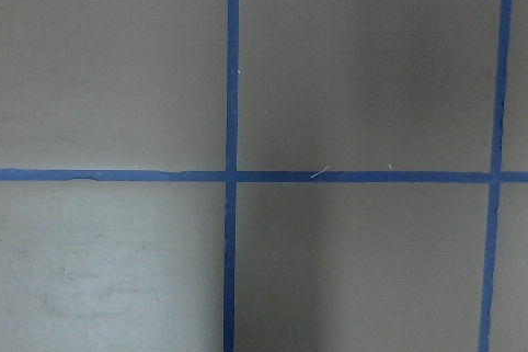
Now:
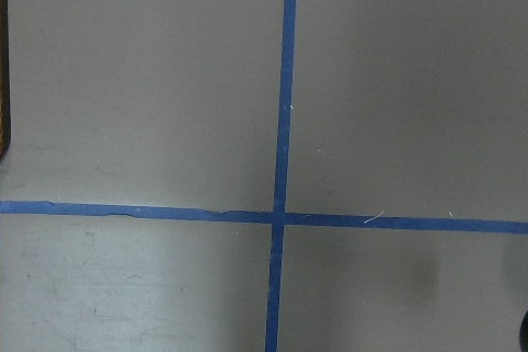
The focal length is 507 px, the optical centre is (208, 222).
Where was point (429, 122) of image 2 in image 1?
[368, 81]
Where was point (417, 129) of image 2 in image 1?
[357, 88]
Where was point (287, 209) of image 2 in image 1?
[238, 168]
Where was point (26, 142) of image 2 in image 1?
out of view
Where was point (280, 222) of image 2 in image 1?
[233, 179]
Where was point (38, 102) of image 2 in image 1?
[1, 75]
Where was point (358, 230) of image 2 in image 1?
[306, 185]
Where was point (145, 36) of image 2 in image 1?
[98, 9]
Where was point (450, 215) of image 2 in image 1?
[390, 167]
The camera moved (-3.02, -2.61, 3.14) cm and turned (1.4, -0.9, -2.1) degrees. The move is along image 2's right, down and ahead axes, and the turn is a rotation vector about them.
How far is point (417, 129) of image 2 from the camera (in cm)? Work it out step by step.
Match in image 1: (357, 88)
Lens distortion: small
Corrected for the turn = (357, 88) rotated by (-1.4, 0.9, 2.1) degrees = (369, 106)
Disparity in x = 369 - 417 = -48 px
Pixels from centre = 369 - 208 = 161 px
Depth = (focal length * move right - pixels from centre * move ahead) / disparity = (507 * (-3.02) - 161 * 3.14) / (-48) = (-1531.14 - 505.54) / (-48) = -2036.68 / (-48) = 42.4 cm
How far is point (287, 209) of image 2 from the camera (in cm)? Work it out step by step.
Match in image 1: (238, 168)
Lens distortion: small
Corrected for the turn = (238, 168) rotated by (-1.4, 0.9, 2.1) degrees = (248, 182)
Disparity in x = 248 - 287 = -39 px
Pixels from centre = 248 - 208 = 40 px
Depth = (focal length * move right - pixels from centre * move ahead) / disparity = (507 * (-3.02) - 40 * 3.14) / (-39) = (-1531.14 - 125.6) / (-39) = -1656.74 / (-39) = 42.5 cm
